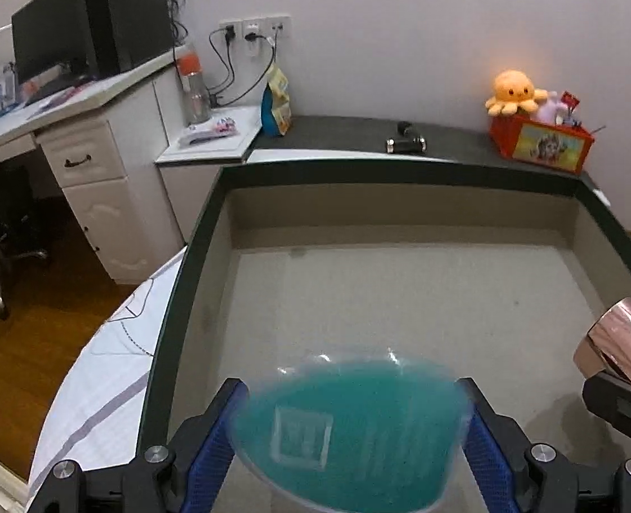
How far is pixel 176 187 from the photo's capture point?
1046 millimetres

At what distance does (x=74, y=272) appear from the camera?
50.10 inches

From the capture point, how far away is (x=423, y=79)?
105.9 centimetres

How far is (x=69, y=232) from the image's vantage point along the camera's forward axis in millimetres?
1476

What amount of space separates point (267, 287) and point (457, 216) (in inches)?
5.68

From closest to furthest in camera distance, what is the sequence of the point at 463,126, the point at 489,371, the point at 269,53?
the point at 489,371 < the point at 269,53 < the point at 463,126

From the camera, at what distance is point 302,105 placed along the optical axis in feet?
3.917

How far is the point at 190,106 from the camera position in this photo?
110.0 centimetres

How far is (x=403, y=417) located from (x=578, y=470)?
0.050 meters

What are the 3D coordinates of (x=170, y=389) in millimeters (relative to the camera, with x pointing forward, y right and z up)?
(128, -61, -53)

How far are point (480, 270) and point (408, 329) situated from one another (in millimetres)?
75

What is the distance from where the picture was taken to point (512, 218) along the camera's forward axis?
0.236 m

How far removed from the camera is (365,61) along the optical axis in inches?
41.35

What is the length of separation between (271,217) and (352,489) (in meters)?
0.195

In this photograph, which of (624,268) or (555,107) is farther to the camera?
(555,107)

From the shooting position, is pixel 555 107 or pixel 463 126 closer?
pixel 555 107

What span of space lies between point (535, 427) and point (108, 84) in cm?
106.2

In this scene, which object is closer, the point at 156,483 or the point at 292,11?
the point at 156,483

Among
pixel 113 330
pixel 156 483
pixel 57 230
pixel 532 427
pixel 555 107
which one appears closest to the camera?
pixel 156 483

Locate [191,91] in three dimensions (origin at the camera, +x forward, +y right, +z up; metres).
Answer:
(1.062, -0.436, 0.579)

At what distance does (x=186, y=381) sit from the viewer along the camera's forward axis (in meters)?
0.143

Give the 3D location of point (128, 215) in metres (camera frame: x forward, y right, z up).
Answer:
(0.952, -0.575, 0.136)

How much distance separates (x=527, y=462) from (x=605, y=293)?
20.7 centimetres
